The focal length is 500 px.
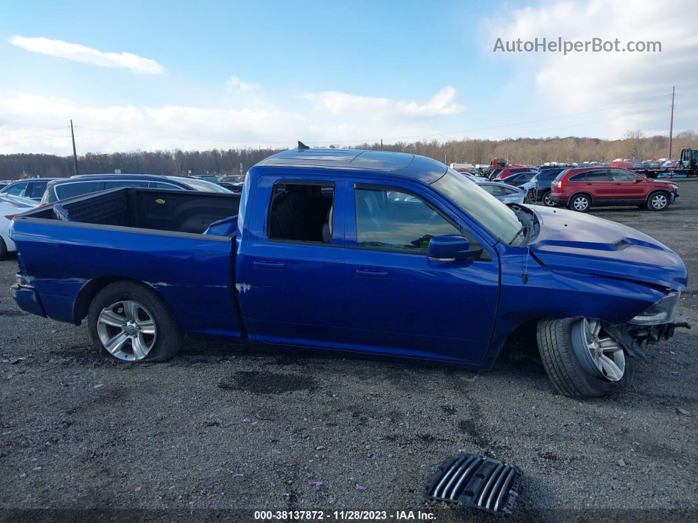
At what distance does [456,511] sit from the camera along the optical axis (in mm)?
2609

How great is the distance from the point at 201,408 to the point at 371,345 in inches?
54.3

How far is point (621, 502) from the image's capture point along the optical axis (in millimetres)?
2684

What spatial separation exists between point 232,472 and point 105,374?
2014 millimetres

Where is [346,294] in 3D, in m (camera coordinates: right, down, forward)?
(-0.02, 0.25, 3.88)

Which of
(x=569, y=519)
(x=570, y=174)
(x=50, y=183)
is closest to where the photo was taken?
(x=569, y=519)

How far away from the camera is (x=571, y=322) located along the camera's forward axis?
3654mm

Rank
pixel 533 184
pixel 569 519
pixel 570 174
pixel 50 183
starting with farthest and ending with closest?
pixel 533 184 > pixel 570 174 > pixel 50 183 > pixel 569 519

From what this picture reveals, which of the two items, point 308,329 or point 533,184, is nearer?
point 308,329

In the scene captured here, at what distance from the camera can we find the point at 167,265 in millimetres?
4254

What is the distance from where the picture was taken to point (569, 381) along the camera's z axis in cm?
367

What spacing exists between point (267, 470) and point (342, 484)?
0.47 m

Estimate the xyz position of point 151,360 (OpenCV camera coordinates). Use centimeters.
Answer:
(-179, 90, 457)

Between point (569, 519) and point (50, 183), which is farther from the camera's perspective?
point (50, 183)

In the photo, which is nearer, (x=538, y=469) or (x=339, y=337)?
(x=538, y=469)

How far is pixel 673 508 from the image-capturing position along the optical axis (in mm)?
2619

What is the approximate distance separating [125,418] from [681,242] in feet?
37.3

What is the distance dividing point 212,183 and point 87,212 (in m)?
8.80

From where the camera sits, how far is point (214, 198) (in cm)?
632

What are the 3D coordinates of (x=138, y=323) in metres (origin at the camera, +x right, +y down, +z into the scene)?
(-1.90, 0.57, 4.57)

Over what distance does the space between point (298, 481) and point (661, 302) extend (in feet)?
9.05

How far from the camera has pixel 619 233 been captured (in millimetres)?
4262

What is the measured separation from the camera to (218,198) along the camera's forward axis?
20.7 ft
